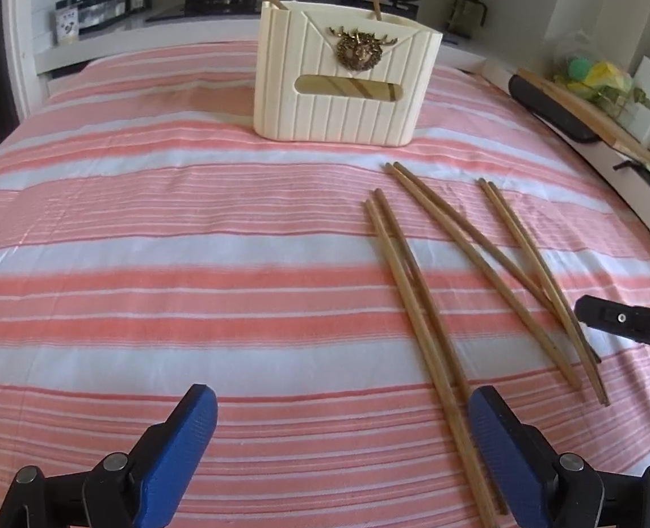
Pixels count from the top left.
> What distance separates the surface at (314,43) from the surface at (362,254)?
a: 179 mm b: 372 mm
a: 179 mm
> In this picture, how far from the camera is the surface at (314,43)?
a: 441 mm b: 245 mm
b: 245 mm
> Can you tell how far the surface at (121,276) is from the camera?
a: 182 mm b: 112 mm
a: 182 mm
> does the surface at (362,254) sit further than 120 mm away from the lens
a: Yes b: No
a: Yes
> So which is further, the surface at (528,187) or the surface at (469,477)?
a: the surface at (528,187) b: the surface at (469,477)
a: the surface at (528,187)
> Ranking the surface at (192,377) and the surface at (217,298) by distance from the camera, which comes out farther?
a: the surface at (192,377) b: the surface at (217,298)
b: the surface at (217,298)
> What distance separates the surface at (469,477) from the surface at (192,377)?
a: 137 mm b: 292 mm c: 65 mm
a: 137 mm
